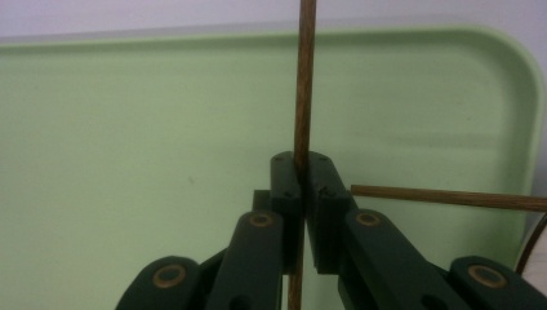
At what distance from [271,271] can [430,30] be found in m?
0.130

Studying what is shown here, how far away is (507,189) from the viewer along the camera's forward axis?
129mm

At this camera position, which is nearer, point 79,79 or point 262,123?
point 262,123

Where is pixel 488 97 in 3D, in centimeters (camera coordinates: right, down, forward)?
(9.6, -2.6, 12.4)

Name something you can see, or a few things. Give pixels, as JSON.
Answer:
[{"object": "chopstick", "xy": [305, 76]}]

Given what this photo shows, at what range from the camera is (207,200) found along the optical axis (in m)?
0.184

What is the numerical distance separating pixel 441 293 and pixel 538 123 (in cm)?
11.7

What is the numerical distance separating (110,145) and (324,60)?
6.37 inches

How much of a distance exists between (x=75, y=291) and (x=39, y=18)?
0.221 m

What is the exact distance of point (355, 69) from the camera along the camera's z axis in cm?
14.2

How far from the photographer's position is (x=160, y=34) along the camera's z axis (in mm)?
174

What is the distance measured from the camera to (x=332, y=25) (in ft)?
0.466

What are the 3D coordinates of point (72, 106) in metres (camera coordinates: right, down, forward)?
(-0.151, -0.036, 0.210)

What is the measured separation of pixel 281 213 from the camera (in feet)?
0.246

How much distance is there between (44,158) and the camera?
0.229m

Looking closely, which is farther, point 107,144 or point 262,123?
point 107,144

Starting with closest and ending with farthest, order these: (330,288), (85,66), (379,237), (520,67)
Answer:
(379,237) → (520,67) → (330,288) → (85,66)

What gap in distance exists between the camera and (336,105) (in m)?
0.148
